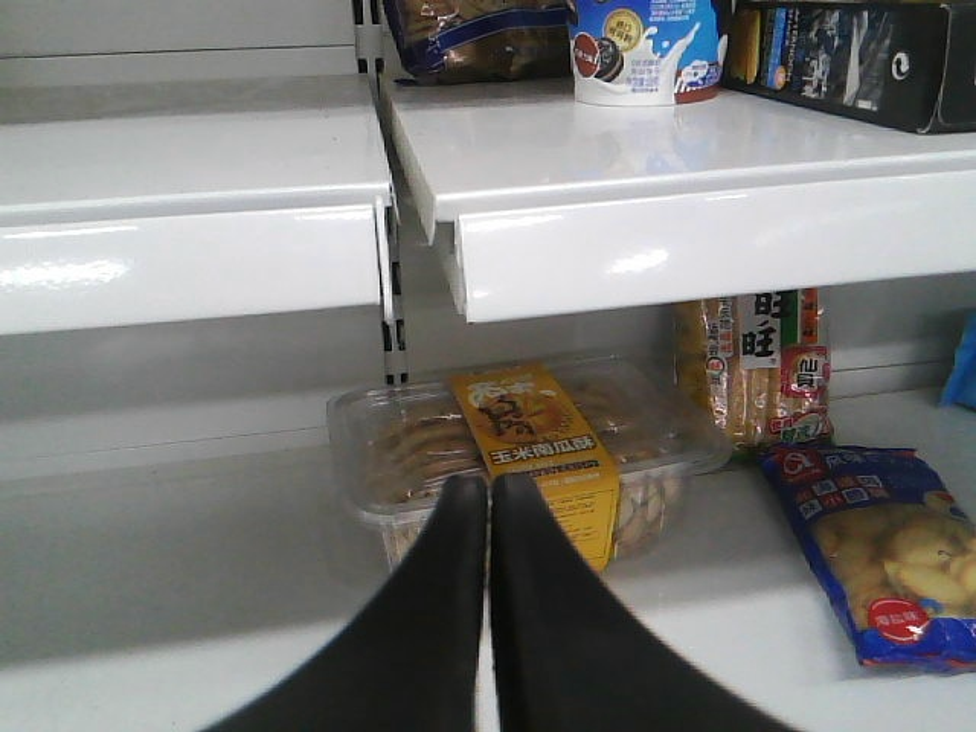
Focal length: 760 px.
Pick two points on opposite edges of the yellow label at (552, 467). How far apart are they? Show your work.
True size ≈ 15.2 cm
Opposite edges: (483, 372), (612, 548)
Size in pixels = √((612 − 483)² + (548 − 372)²) = 218 px
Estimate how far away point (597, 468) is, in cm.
43.9
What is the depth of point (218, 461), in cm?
62.1
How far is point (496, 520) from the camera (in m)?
0.10
